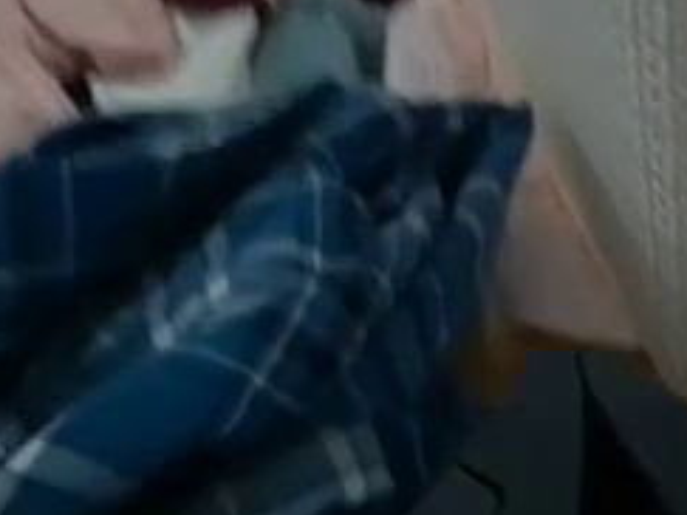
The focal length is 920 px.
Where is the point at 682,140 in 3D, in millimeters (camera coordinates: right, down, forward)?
(74, -25, 190)

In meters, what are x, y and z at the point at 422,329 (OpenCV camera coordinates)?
(0.019, 0.017, 0.218)

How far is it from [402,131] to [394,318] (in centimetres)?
9.3

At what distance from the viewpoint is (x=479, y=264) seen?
241 millimetres

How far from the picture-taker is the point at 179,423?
0.164 meters

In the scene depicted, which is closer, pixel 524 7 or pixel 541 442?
pixel 541 442

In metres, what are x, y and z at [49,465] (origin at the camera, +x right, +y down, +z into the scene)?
(-0.046, 0.033, 0.157)

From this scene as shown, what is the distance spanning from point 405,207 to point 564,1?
6.9cm

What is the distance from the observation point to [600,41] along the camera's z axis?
0.689 ft

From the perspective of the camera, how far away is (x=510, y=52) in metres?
0.343

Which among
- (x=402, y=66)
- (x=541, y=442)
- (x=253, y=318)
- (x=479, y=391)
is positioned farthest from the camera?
(x=402, y=66)

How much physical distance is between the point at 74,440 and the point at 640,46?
0.131 meters

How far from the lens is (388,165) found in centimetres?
26.7

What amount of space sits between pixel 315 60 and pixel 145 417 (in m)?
0.254

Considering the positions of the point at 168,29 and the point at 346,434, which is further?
the point at 168,29

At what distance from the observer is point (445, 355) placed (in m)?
0.228

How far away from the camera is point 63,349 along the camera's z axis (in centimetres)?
22.8

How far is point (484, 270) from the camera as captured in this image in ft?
0.808

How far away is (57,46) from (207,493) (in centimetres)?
24.5

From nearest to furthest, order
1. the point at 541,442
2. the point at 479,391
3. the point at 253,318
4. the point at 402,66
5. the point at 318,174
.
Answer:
the point at 541,442
the point at 253,318
the point at 318,174
the point at 479,391
the point at 402,66

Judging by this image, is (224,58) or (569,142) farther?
(224,58)

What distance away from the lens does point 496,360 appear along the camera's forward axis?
345 mm

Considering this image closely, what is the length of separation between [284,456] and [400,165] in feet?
0.383
